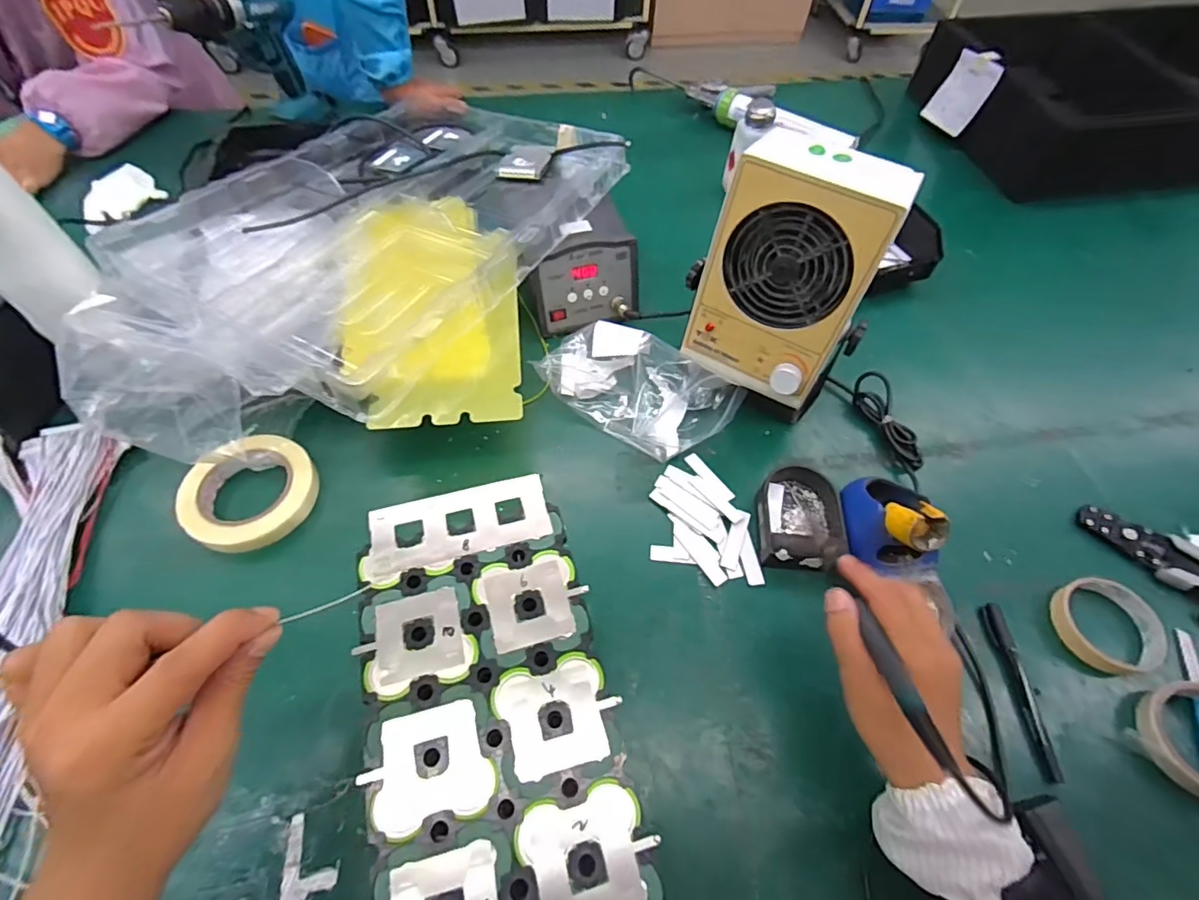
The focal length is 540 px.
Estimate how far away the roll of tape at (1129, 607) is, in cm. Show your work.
Endpoints: (1052, 626), (1164, 627)
Real size ≈ 10.2 cm
Apparent size = √((1164 − 1052)² + (627 − 626)²) = 112 px
Distance from the camera = focal length × real size / apparent size = 540 × 10.2 / 112 = 49.2 cm
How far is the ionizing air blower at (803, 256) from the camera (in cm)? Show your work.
Endpoints: (846, 146), (728, 382)
Real size ≈ 26.1 cm
Apparent size = √((846 − 728)² + (382 − 146)²) = 264 px
Distance from the camera = focal length × real size / apparent size = 540 × 26.1 / 264 = 53.4 cm
